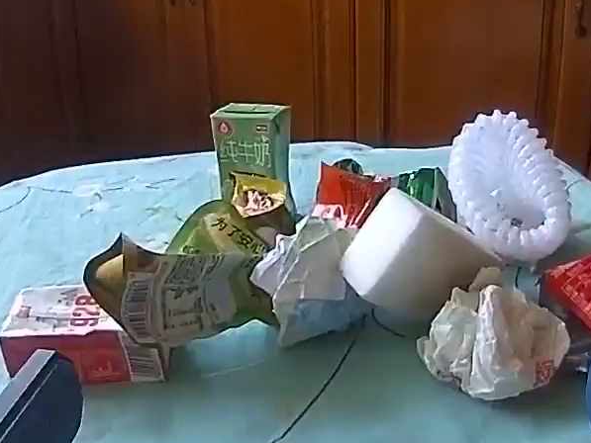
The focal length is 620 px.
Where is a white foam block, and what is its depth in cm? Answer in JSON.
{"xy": [413, 259], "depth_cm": 33.0}
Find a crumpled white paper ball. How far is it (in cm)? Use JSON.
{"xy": [492, 338], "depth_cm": 27.9}
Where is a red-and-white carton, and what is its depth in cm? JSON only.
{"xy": [81, 343], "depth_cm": 29.7}
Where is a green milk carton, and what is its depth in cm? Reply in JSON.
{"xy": [254, 150], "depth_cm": 47.0}
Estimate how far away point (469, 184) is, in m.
0.377
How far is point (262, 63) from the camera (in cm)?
135.4
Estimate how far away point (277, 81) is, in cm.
134.8
